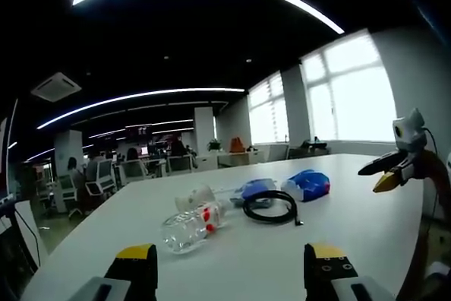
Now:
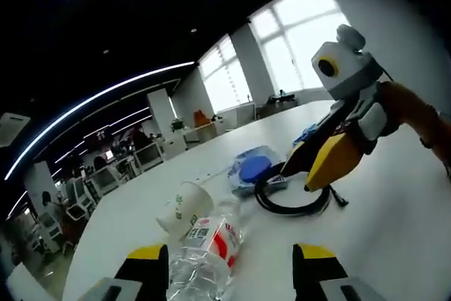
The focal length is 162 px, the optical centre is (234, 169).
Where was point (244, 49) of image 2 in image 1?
[291, 88]
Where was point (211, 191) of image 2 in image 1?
[219, 198]
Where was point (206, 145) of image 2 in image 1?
[232, 169]
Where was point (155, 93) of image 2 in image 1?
[201, 109]
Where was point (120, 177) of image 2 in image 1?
[147, 173]
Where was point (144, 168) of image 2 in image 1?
[173, 174]
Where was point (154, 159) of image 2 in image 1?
[184, 169]
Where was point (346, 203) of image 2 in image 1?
[300, 224]
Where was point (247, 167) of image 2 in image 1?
[250, 190]
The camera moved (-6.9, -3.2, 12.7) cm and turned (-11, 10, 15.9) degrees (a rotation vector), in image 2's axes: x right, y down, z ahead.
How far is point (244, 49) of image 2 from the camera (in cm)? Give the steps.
Match in image 1: (291, 88)
Lens distortion: too large to triangulate
Estimated depth ≈ 244.8 cm
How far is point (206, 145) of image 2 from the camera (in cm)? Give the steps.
Match in image 1: (232, 169)
Lens distortion: small
Corrected for the turn = (232, 169) rotated by (11, -10, -15.9) degrees = (199, 142)
Parallax in x = 199 − 206 = -7 px, too small to triangulate
Estimated depth ≈ 96.4 cm
